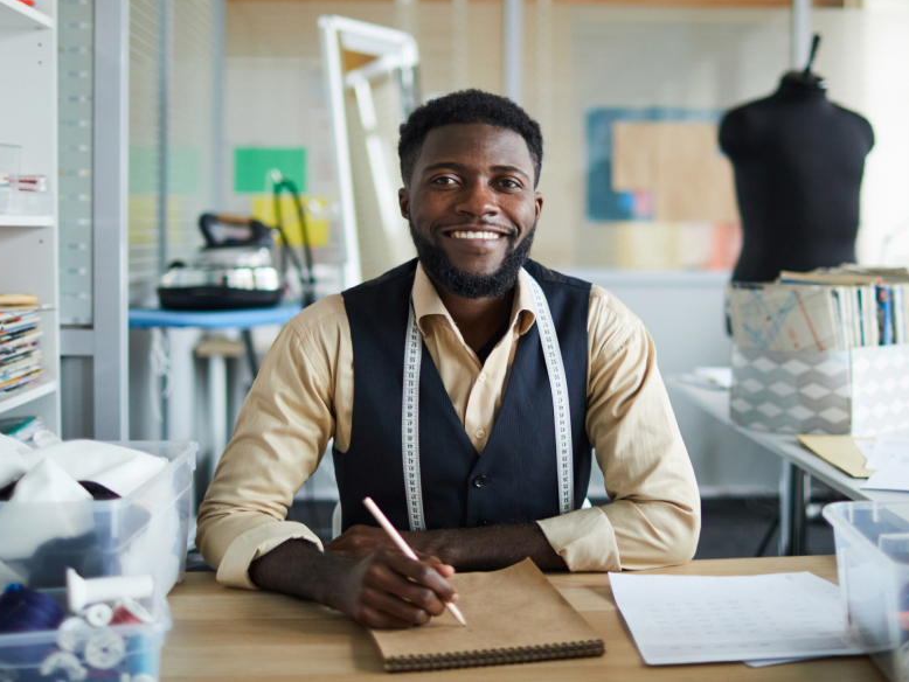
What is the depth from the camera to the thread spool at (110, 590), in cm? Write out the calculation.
Edges: (67, 590), (153, 590)
True size across the line of sight ≈ 7.8 cm
Size in the image = 153 - 67 = 86 px
Focal length ≈ 840 px
Depth = focal length × true size / size in the image = 840 × 7.8 / 86 = 76.2 cm
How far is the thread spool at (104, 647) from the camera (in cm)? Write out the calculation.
Edges: (84, 650), (125, 650)
True size across the line of sight ≈ 3.5 cm
Size in the image = 125 - 84 = 41 px
Depth = focal length × true size / size in the image = 840 × 3.5 / 41 = 71.7 cm
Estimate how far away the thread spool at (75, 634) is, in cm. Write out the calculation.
Edges: (84, 619), (59, 647)
True size across the line of sight ≈ 3.1 cm
Size in the image = √((84 - 59)² + (647 - 619)²) = 38 px
Depth = focal length × true size / size in the image = 840 × 3.1 / 38 = 68.5 cm
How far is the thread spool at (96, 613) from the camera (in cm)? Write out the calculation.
Edges: (83, 615), (113, 615)
True size across the line of sight ≈ 2.6 cm
Size in the image = 113 - 83 = 30 px
Depth = focal length × true size / size in the image = 840 × 2.6 / 30 = 72.8 cm
